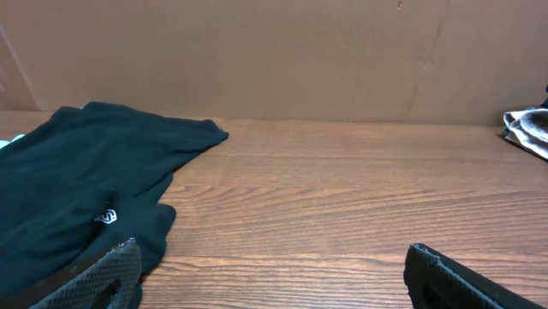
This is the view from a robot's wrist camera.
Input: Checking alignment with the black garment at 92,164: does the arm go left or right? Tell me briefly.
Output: I'm going with left.
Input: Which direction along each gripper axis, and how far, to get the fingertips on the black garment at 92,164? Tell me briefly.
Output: It's 26.0 cm left, 11.2 cm down and 27.5 cm forward.
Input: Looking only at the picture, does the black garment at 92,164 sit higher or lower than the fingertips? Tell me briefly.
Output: The black garment at 92,164 is higher in the picture.
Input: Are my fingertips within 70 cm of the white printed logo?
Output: yes
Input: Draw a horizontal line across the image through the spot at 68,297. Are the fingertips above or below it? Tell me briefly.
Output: The fingertips appear above the spot at 68,297 in the image.
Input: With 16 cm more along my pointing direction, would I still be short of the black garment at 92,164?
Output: yes
